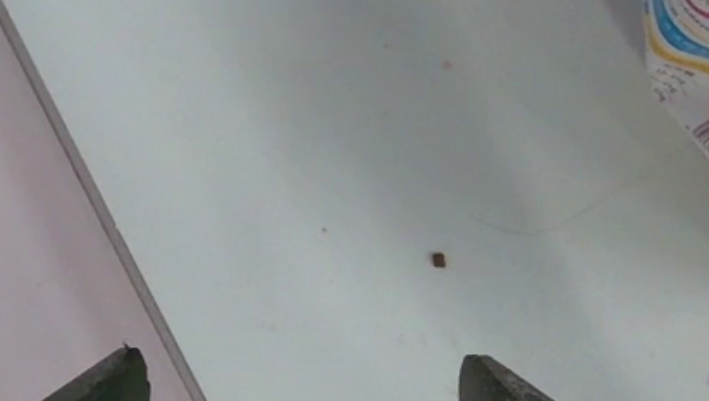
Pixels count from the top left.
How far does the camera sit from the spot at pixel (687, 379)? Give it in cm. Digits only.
39.4
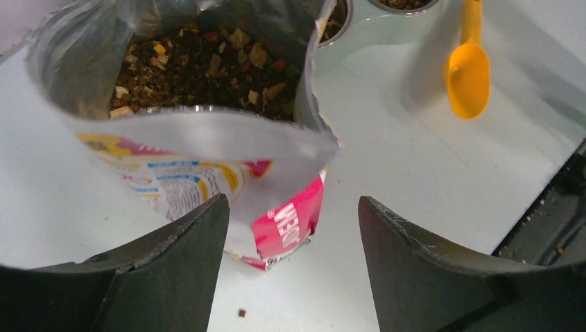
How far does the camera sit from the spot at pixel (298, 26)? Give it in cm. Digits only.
28.3
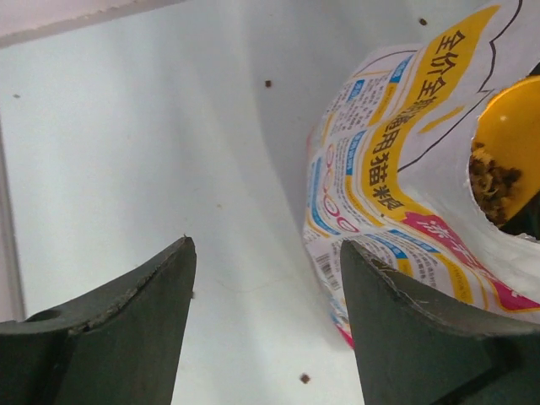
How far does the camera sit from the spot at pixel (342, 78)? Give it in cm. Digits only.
47.1
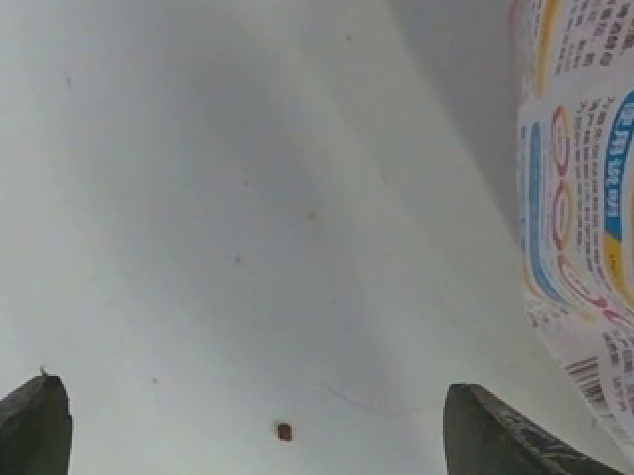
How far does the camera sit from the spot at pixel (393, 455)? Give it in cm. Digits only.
42.7
